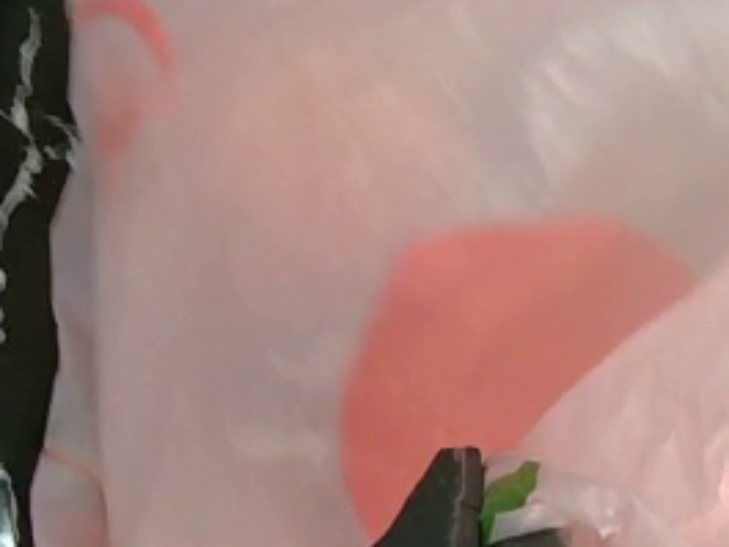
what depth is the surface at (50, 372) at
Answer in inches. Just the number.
9

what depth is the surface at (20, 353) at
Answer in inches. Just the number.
9

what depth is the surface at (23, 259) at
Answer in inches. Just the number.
9

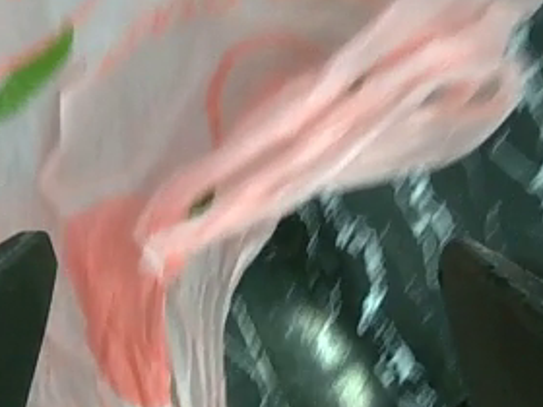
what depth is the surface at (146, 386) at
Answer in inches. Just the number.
9

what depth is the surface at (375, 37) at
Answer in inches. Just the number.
11

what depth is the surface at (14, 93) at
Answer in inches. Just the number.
9

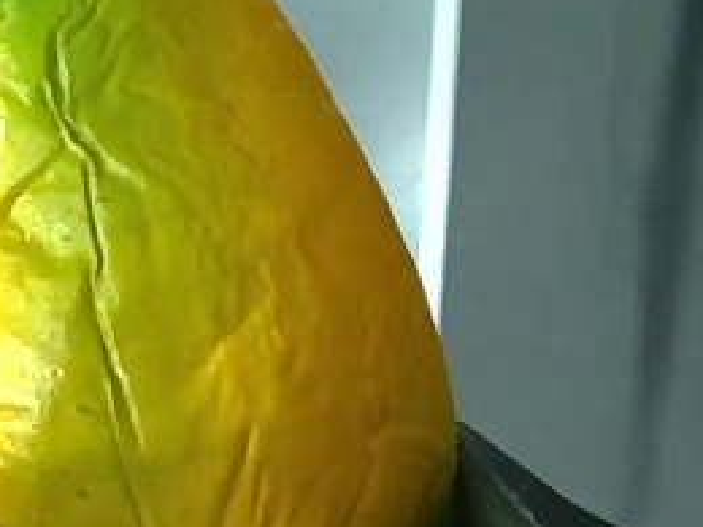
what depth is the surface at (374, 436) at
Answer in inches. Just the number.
4

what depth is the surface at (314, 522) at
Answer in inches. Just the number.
4

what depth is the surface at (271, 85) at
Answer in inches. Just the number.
5

